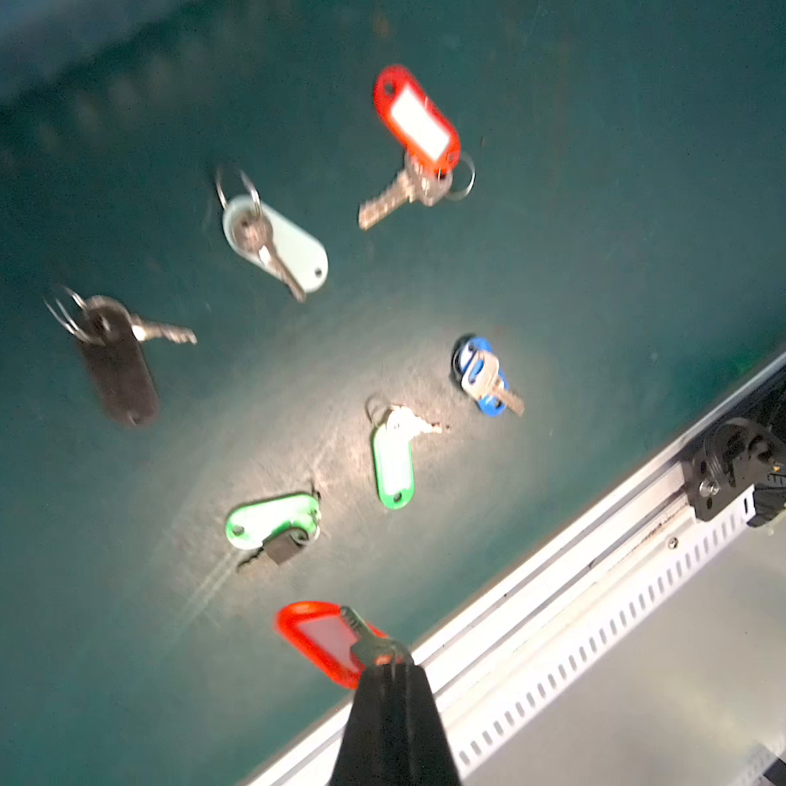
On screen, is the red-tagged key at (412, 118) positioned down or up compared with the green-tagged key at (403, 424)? up
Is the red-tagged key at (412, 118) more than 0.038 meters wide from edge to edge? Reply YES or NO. NO
